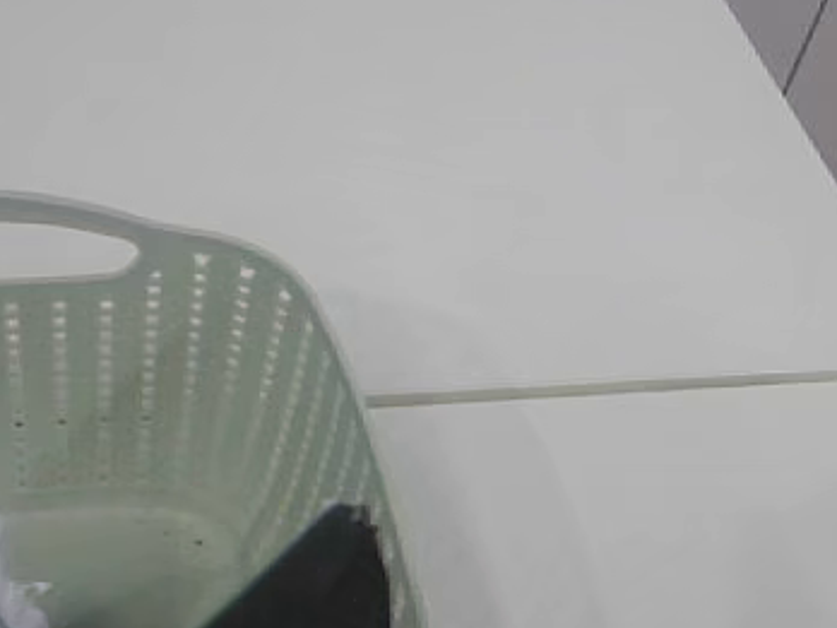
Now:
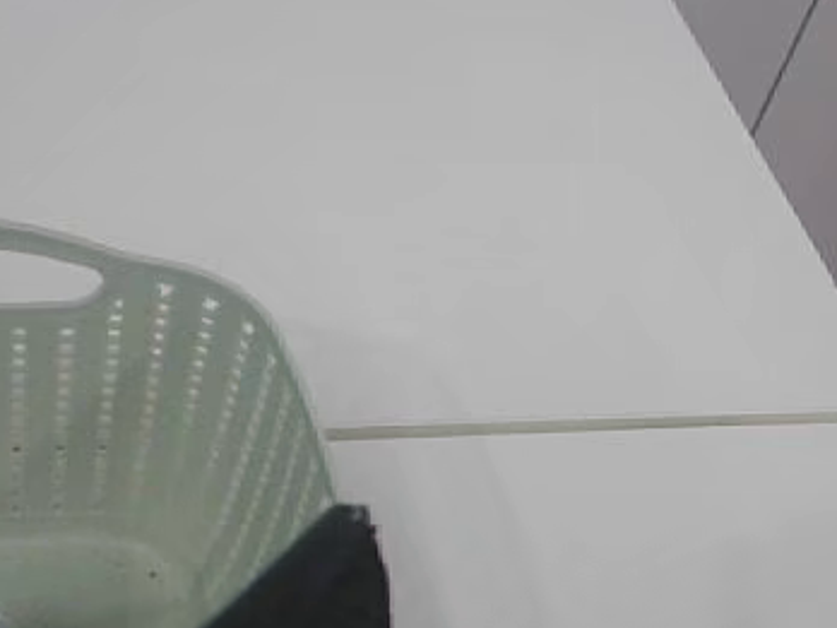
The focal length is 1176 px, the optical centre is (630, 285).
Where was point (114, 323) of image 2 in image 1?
[152, 294]
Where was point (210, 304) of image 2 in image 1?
[246, 273]
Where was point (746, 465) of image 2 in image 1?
[785, 424]
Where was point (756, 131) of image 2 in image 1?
[788, 91]
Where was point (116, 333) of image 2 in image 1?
[155, 304]
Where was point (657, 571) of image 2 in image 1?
[698, 530]
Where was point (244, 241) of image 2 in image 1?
[277, 212]
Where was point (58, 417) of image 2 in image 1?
[101, 389]
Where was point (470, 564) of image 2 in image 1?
[511, 527]
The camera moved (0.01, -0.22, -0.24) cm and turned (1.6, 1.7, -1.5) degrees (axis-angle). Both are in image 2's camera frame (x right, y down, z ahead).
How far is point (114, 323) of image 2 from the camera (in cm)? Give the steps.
Same point in image 1: (152, 294)
Lens distortion: small
Without the rotation = (152, 294) rotated by (-1.6, -1.7, 1.5) degrees = (110, 314)
Disparity in y = 314 - 323 = -9 px, too small to triangulate
Estimated depth ≈ 30.3 cm
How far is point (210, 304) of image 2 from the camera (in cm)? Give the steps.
Same point in image 1: (246, 273)
Lens distortion: small
Without the rotation = (246, 273) rotated by (-1.6, -1.7, 1.5) degrees = (207, 295)
Disparity in y = 295 - 304 = -9 px, too small to triangulate
Estimated depth ≈ 30.3 cm
